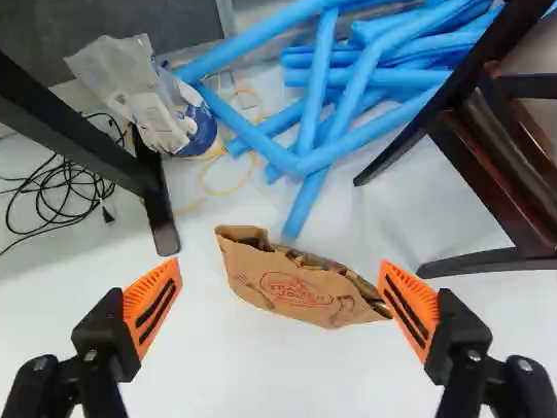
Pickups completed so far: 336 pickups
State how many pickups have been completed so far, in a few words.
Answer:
336 pickups
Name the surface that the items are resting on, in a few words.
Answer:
A white floor
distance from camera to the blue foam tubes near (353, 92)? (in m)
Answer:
0.743 m
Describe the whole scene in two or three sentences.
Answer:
A gripper with two orange fingers is held over a brown paper bag with red printing on a white floor. Behind the bag lies a pile of blue foam tubes, with a clear plastic bag and a tangle of black cable off to the left. Dark furniture legs stand on both sides.
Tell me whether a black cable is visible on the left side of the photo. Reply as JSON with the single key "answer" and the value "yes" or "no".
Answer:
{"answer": "yes"}
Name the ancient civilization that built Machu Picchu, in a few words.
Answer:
The Inca
